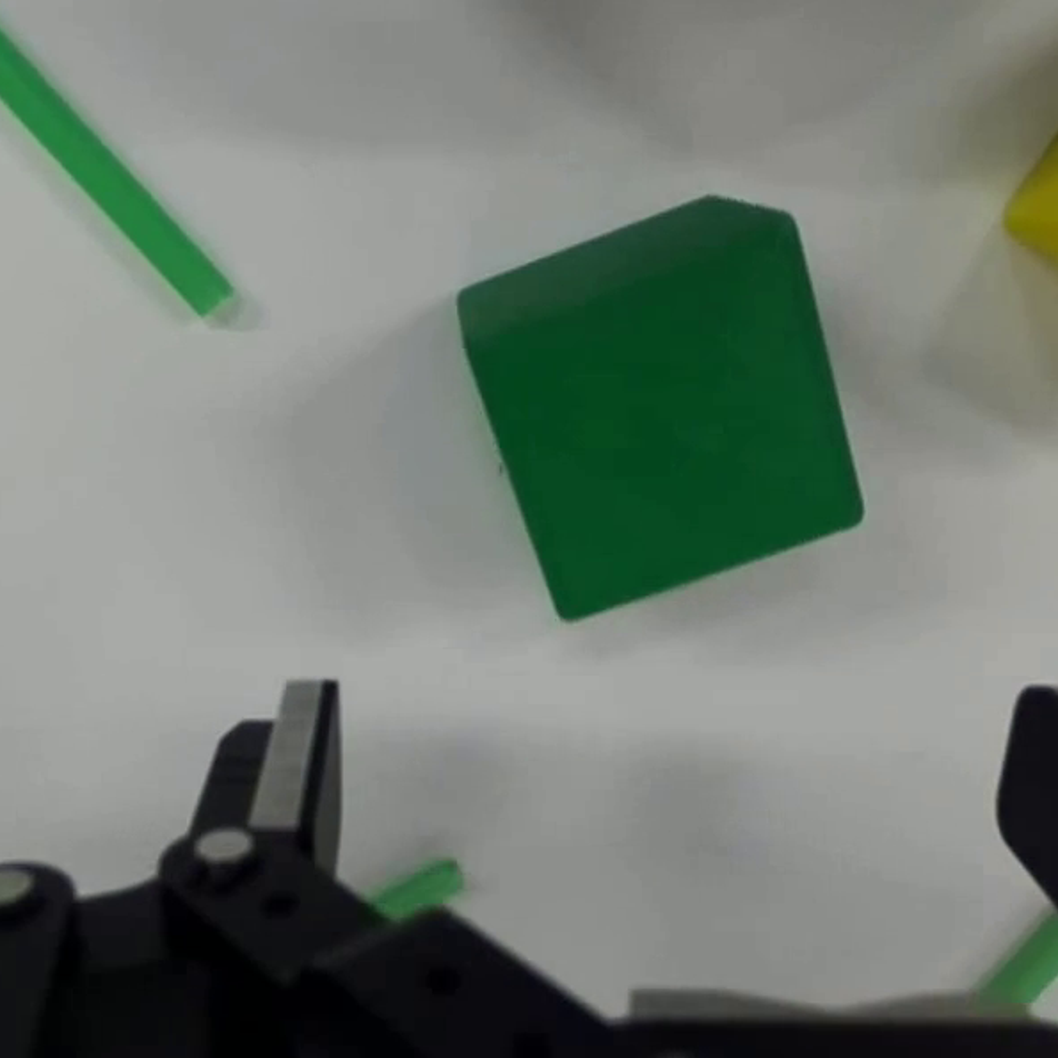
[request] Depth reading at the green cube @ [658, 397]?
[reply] roughly 178 mm
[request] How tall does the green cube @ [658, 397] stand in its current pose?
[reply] roughly 56 mm
